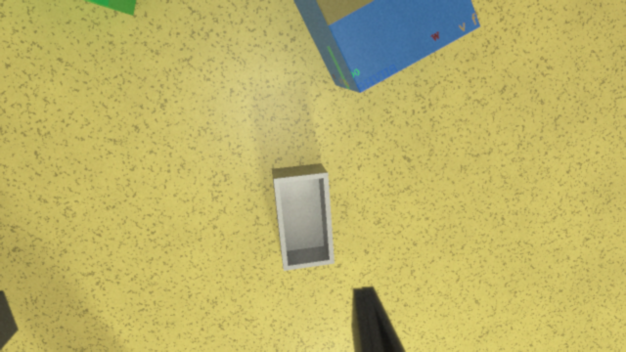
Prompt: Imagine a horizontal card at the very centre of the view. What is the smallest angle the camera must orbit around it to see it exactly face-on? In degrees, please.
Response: approximately 18°

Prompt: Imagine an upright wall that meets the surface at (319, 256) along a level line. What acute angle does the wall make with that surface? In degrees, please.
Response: approximately 1°

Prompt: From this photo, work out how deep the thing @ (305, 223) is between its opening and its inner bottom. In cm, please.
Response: approximately 3cm

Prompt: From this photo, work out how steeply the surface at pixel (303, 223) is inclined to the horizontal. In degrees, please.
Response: approximately 0°

